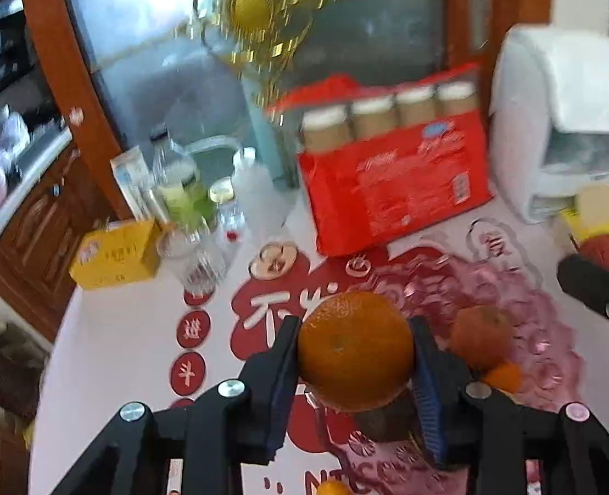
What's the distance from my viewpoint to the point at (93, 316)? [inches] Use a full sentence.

In camera coordinates, the point at (93, 316) has a depth of 19.5in.

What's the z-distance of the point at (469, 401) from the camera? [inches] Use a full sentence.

The point at (469, 401) lies at roughly 2.7in from the camera.

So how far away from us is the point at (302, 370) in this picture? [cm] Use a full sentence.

The distance between the lens and the point at (302, 370) is 10.4cm.

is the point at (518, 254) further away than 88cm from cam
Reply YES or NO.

NO

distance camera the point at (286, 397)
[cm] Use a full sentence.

The z-distance from the camera to the point at (286, 397) is 9.0cm.

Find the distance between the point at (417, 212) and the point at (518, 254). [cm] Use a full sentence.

The actual distance between the point at (417, 212) and the point at (518, 254) is close to 16.5cm.

